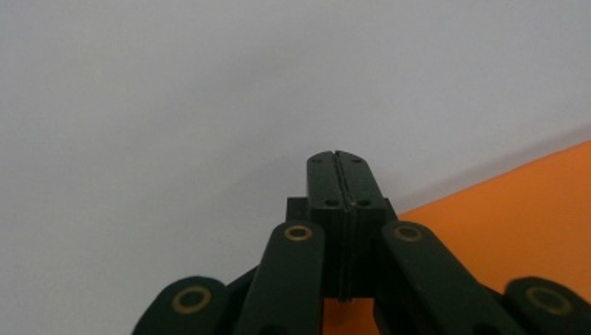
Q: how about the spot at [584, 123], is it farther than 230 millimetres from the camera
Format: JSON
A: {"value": false}
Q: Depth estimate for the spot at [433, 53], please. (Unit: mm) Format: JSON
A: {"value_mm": 140}
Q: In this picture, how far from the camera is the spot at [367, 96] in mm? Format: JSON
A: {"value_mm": 134}
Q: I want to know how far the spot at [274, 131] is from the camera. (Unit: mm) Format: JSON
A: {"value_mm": 132}
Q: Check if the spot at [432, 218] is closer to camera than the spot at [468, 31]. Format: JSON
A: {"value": true}
